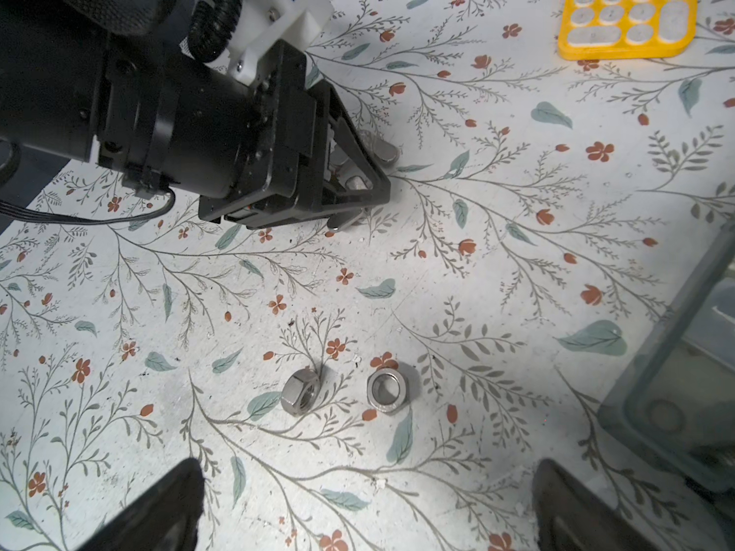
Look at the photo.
Operator: Want the yellow calculator farther from the image centre? Push it from which side, left or right?
Robot: left
Operator: If this photo were rotated 180 degrees, which would then sit nearer the bottom edge, the yellow calculator or the silver nut seen at [298, 394]?
Robot: the yellow calculator
Operator: If this photo were mirrored horizontally, which would appear on the left, the silver nut seen at [298, 394] or the yellow calculator?
Robot: the yellow calculator
